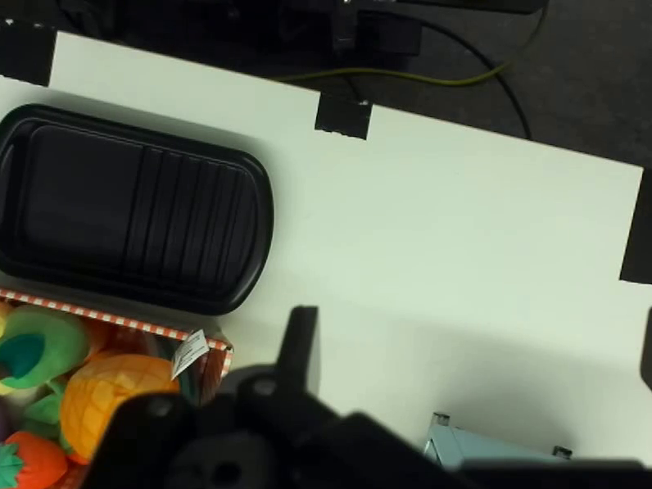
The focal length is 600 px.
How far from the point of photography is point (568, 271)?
1.958 ft

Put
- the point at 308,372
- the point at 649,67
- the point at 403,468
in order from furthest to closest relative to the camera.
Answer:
the point at 649,67 > the point at 308,372 > the point at 403,468

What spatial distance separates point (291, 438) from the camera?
97 mm

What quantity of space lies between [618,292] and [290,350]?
1.841 ft

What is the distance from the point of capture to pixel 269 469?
11.4 cm

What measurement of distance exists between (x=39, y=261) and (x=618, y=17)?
140.3 centimetres

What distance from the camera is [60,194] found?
0.58 meters

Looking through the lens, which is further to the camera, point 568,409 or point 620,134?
point 620,134

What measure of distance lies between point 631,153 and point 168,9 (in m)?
1.14

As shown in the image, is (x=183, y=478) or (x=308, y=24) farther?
(x=308, y=24)

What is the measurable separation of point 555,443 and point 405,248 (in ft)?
0.87

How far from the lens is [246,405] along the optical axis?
0.366 ft

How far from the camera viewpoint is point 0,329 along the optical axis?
1.700 ft

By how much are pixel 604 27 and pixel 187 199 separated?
4.136 ft

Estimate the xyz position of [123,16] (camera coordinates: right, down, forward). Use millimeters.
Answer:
(-429, -485, 1314)

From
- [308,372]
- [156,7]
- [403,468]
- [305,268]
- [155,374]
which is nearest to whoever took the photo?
[403,468]

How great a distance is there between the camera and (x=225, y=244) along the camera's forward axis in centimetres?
57.9

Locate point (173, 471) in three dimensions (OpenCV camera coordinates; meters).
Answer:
(-0.024, 0.036, 0.097)

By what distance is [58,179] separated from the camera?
1.883 feet

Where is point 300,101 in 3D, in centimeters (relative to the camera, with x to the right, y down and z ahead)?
(-2.4, -13.6, 57.6)

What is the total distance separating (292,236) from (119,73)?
21.8 centimetres

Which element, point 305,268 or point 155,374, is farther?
point 305,268

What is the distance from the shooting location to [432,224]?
589 mm
